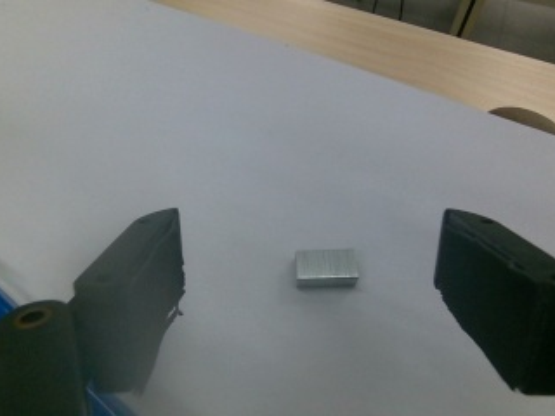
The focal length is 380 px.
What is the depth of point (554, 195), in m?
0.175
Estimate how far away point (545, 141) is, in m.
0.194
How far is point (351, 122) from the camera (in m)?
0.203
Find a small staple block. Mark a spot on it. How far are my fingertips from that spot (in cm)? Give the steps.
Where the fingertips would meet: pixel (305, 229), depth: about 11.2 cm
Small staple block: pixel (326, 267), depth: about 14.8 cm
Ahead = object depth - fingertip depth = 14.8 - 11.2 = 3.6 cm
Right of the fingertips: about 1.1 cm
Down from the fingertips: about 1.7 cm
Straight-line distance = sqrt(ahead^2 + right^2 + down^2) = sqrt(3.6^2 + 1.1^2 + 1.7^2) = 4.1 cm
